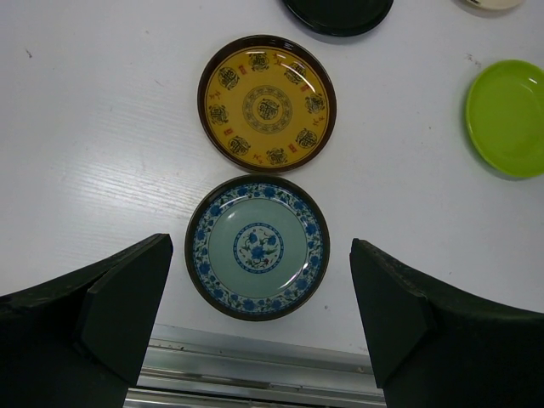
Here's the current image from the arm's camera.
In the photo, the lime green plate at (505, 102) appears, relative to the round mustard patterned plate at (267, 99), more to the right.
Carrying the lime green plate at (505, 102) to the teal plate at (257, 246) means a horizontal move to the left in the frame.
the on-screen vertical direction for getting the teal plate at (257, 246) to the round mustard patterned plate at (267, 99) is up
